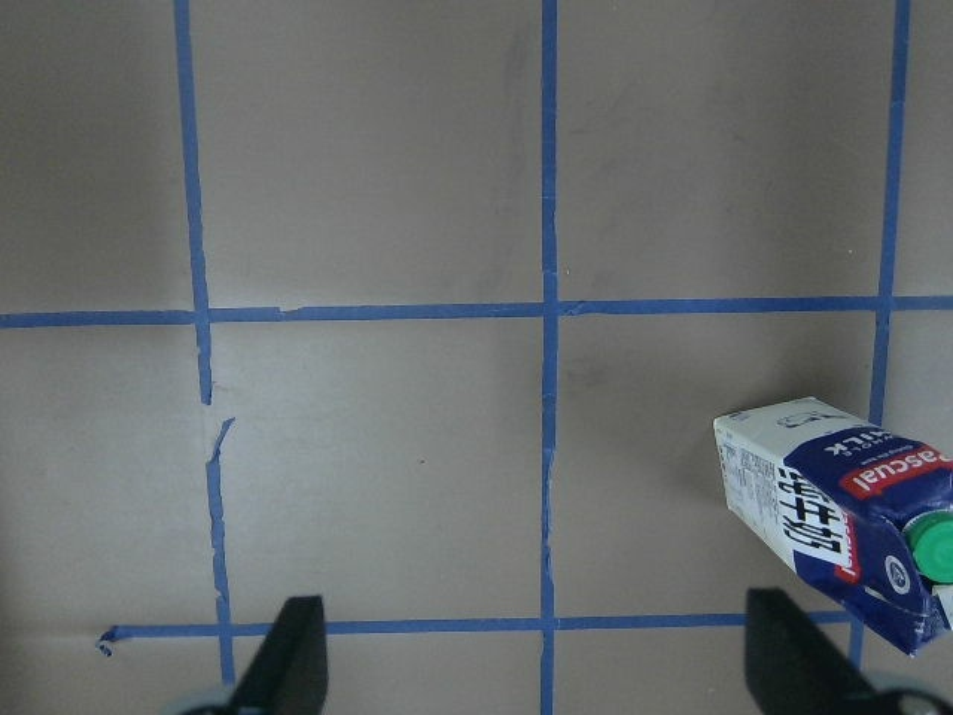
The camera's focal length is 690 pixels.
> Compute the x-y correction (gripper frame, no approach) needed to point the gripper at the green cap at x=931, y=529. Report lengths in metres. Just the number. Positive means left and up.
-0.194, -0.036
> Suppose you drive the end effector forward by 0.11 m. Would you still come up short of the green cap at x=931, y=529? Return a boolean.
True
